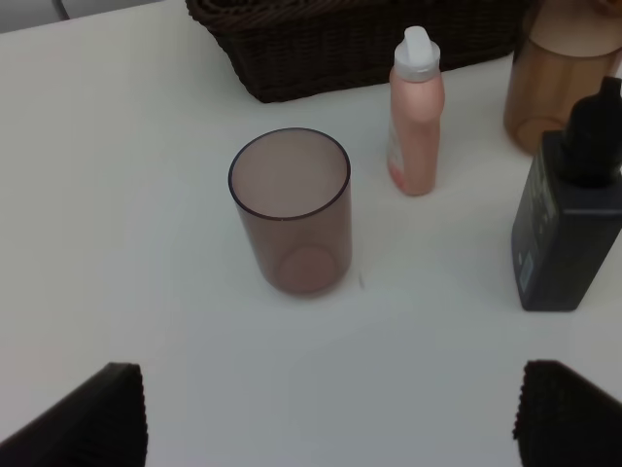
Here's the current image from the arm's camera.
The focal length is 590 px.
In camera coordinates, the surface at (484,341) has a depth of 38.7 centimeters.
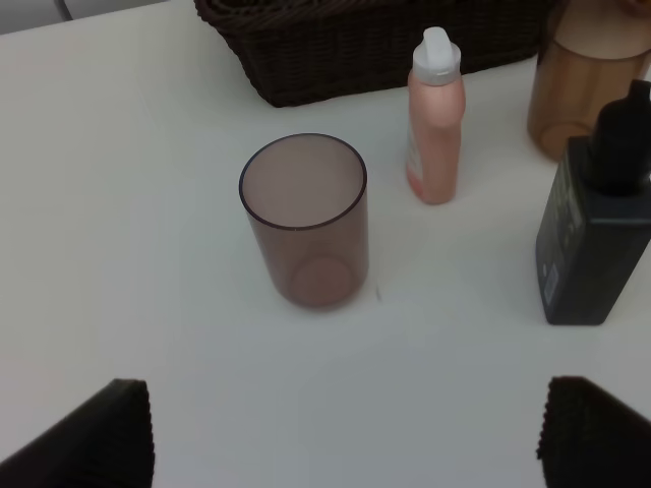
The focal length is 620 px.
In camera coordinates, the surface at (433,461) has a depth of 35.3 centimeters.
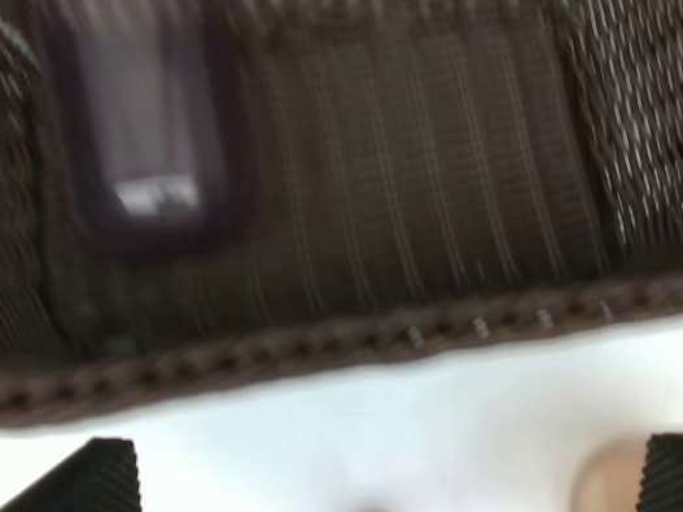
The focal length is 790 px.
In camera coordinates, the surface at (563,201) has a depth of 33.5 centimeters.
